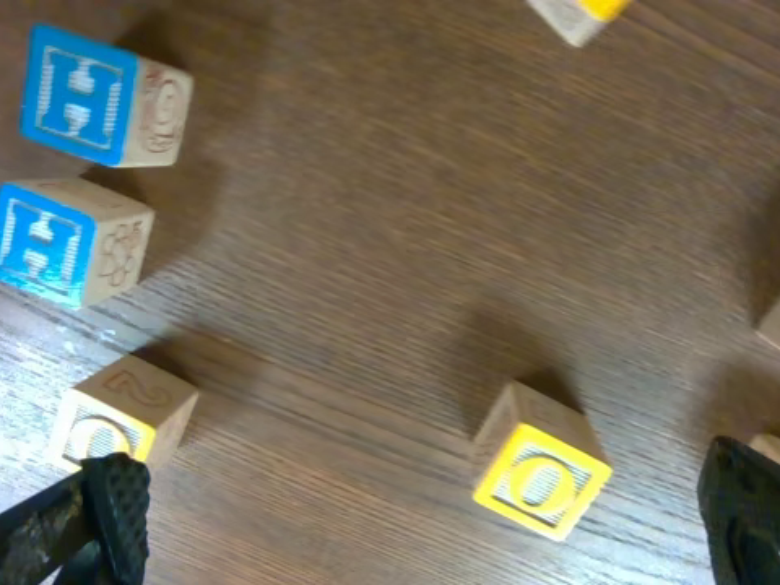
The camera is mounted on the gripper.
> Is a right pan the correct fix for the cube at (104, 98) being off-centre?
no
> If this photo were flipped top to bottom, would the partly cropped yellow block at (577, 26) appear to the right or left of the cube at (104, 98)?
right
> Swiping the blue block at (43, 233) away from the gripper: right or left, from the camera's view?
left
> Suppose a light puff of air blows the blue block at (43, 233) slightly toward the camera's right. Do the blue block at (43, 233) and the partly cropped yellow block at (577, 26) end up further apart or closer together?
closer together
